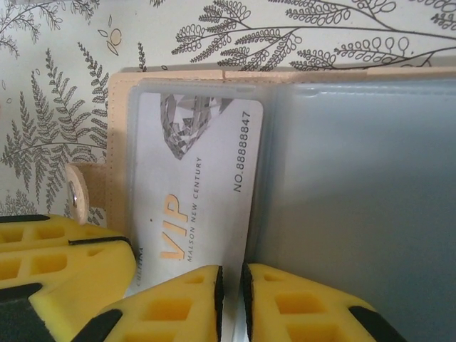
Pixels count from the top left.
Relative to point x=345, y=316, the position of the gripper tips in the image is higher.
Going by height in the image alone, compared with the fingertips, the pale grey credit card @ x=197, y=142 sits higher.
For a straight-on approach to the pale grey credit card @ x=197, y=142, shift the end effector 12 mm to the left and 41 mm up.
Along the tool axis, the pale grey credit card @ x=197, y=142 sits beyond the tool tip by 20 mm.
